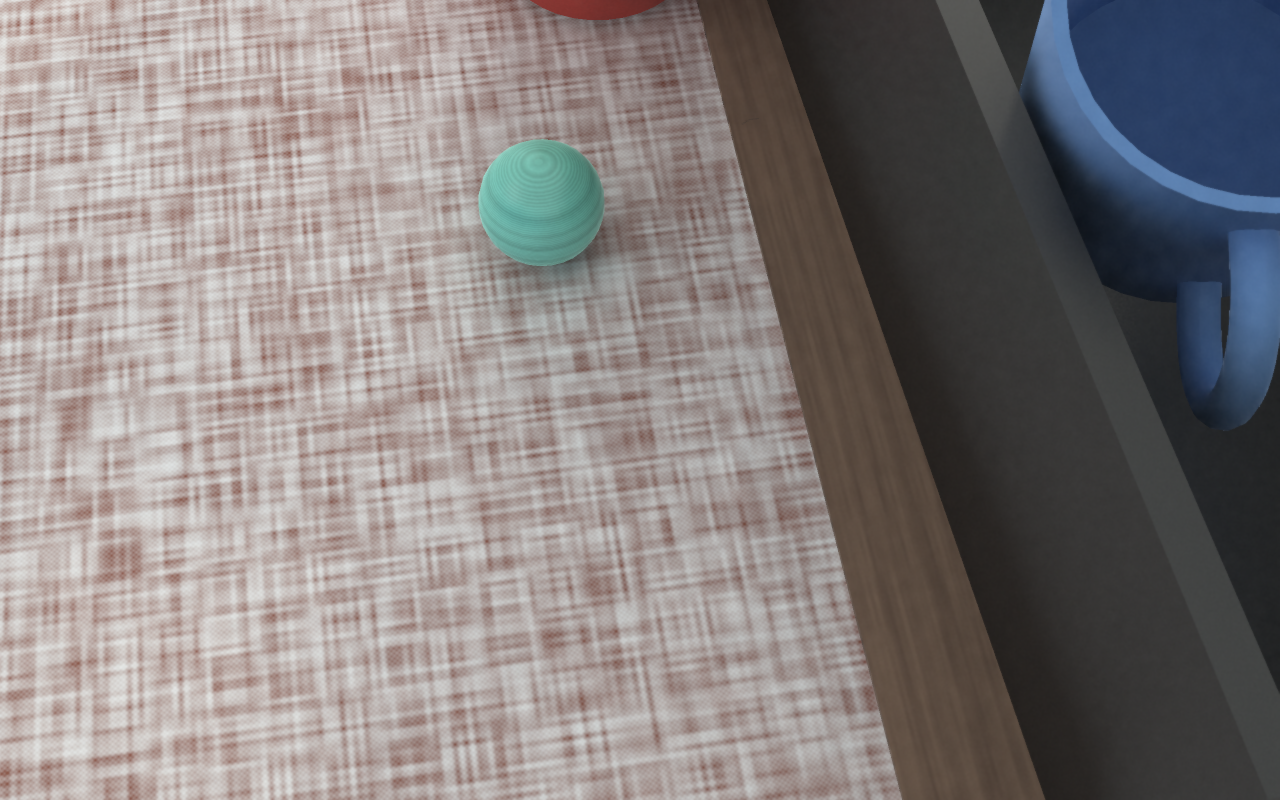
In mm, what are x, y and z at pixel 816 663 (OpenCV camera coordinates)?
(43, 64, 451)

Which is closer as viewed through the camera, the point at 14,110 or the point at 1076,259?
the point at 1076,259

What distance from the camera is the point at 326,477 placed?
1.574ft

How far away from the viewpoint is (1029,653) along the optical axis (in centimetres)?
42.2

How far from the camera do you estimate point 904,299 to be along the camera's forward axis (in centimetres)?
47.3

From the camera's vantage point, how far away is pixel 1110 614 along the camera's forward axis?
0.364 m

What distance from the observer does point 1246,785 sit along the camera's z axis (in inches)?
12.32

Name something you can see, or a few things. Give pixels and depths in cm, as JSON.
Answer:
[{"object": "ball", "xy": [541, 202], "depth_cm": 48.9}]

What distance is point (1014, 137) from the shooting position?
382mm

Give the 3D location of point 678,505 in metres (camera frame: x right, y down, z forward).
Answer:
(0.010, 0.027, 0.475)

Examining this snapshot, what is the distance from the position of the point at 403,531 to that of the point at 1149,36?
226mm

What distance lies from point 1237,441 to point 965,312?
103mm

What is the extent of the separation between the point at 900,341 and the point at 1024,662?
98 millimetres

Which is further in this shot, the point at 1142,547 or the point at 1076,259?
the point at 1076,259

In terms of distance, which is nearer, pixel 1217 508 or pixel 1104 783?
pixel 1104 783

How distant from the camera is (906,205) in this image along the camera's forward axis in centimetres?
45.6

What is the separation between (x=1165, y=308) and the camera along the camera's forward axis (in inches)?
19.76

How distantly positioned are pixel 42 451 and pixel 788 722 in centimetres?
20.7
